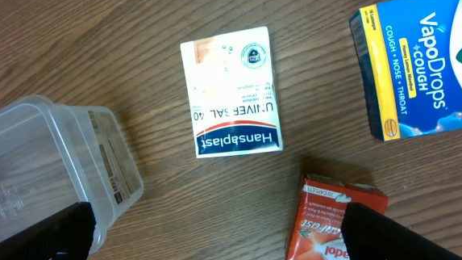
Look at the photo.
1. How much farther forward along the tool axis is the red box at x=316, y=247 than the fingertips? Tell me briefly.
Approx. 95 millimeters.
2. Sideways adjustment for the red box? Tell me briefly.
91 millimeters right, approximately.
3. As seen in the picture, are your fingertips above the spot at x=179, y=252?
Yes.
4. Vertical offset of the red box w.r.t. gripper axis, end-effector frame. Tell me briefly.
Looks like 130 millimeters down.
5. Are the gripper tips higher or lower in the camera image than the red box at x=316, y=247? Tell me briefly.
The gripper tips are higher in the camera image.
